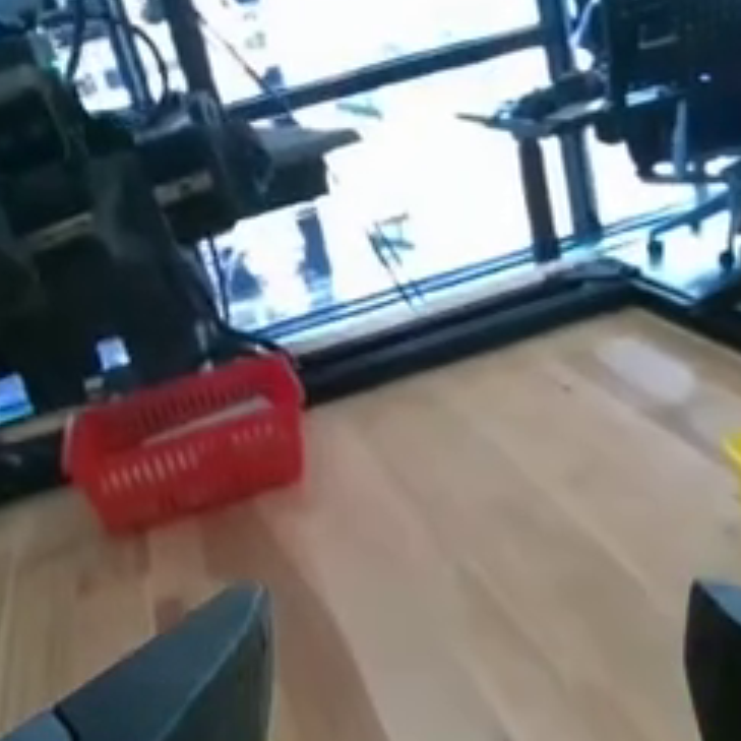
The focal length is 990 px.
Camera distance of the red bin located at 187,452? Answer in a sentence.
The distance from the camera to the red bin located at 187,452 is 0.615 m.
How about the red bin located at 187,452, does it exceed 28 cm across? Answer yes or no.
no
